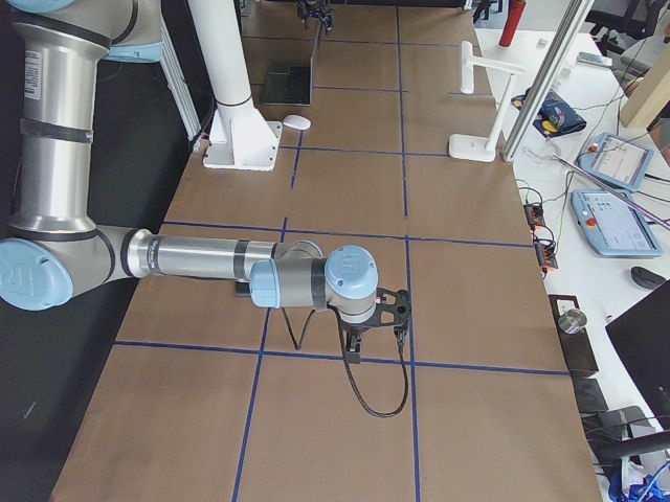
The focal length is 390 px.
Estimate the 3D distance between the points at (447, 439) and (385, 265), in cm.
49.4
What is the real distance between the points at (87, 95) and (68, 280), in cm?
27.9
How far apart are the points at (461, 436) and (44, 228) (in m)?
0.930
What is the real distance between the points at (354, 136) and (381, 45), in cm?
71.6
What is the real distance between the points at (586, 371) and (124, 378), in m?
1.225
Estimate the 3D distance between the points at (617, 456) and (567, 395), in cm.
18.7
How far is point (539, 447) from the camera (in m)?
0.893
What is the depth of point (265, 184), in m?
1.371
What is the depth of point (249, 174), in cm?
139.9
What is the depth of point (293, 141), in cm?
150.4
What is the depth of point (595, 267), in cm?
130.1
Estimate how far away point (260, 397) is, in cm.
95.7
